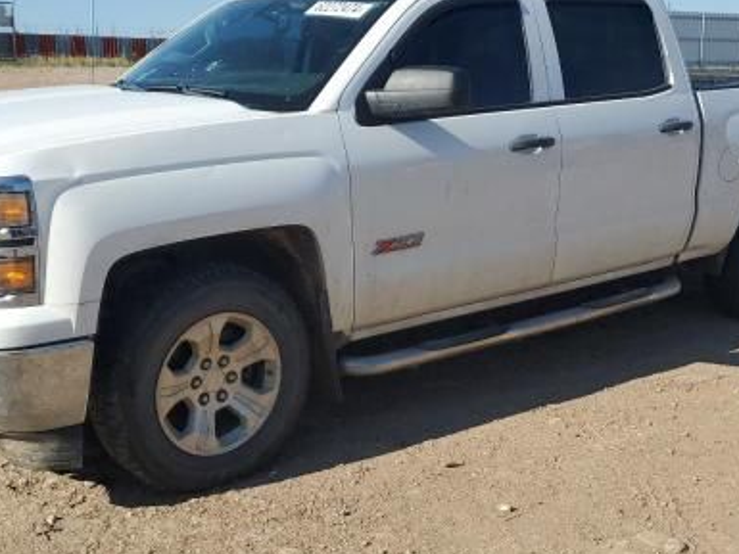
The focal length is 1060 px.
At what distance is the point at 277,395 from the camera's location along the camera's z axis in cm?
416

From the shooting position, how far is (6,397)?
3.49 metres

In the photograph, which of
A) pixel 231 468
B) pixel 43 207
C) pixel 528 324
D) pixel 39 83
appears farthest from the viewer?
pixel 39 83

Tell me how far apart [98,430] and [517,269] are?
2076 millimetres

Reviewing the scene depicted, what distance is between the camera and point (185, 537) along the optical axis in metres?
3.68

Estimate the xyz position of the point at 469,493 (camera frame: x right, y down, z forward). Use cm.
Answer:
(38, 82, 406)

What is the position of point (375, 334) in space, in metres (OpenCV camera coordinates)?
(0.02, 0.25, 4.57)

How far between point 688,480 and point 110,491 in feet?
7.35

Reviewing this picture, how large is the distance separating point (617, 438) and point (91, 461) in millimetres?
2221

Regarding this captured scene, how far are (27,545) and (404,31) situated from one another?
2.52m

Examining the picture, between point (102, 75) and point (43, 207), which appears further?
point (102, 75)

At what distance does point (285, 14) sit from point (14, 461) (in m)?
2.41

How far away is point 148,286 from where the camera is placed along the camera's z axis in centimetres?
387

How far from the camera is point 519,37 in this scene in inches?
196

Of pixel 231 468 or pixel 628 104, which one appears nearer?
pixel 231 468

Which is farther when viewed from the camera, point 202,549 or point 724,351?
point 724,351

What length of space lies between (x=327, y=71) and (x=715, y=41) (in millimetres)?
42367

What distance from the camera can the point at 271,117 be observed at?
404cm

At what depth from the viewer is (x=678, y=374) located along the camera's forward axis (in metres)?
5.48

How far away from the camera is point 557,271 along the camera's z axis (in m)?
5.13

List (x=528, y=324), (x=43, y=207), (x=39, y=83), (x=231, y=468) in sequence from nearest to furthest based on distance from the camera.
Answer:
(x=43, y=207)
(x=231, y=468)
(x=528, y=324)
(x=39, y=83)

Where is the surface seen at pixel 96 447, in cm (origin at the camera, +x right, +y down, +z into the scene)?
(-110, 69, 425)

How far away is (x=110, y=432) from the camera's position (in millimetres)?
3796
